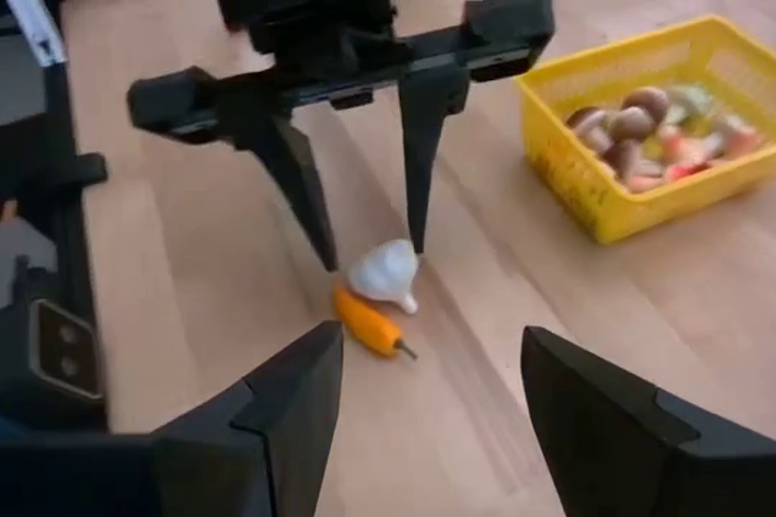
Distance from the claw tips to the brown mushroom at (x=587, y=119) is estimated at 9.5 inches.
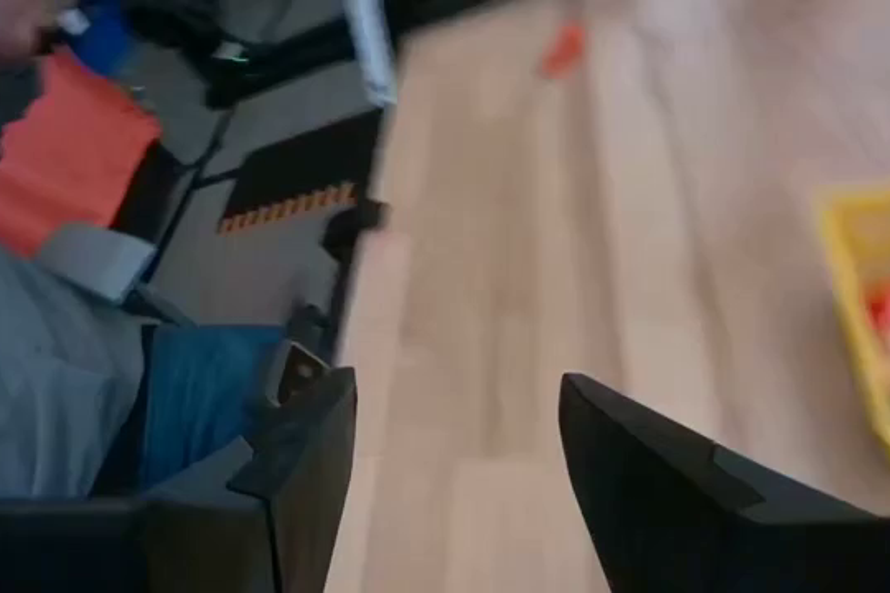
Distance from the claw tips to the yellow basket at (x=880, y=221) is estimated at 8.7 inches.
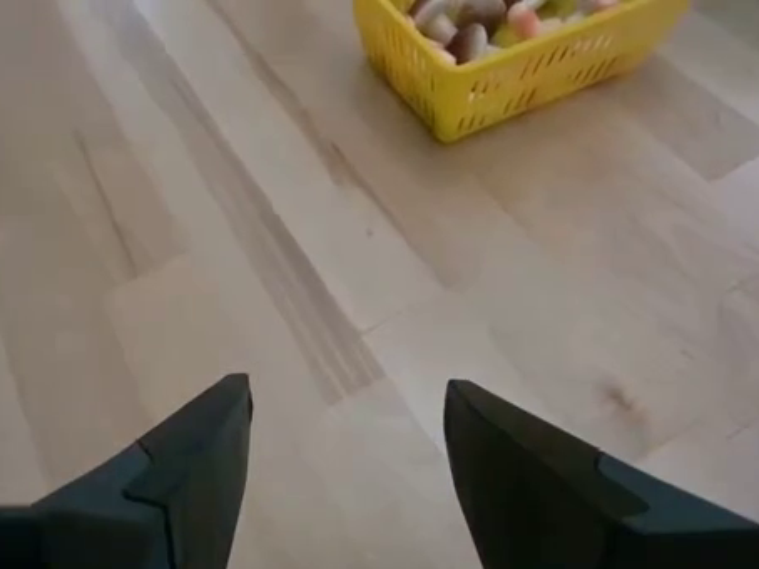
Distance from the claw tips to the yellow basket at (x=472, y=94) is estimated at 7.4 inches.
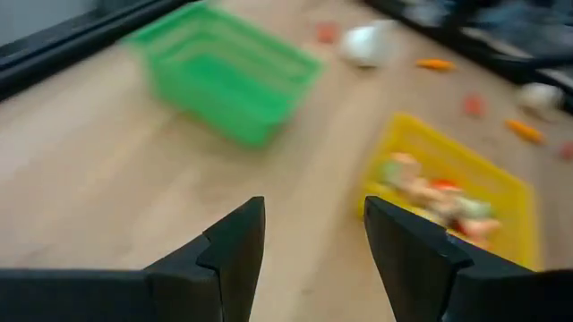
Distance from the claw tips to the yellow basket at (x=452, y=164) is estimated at 9.9 inches.
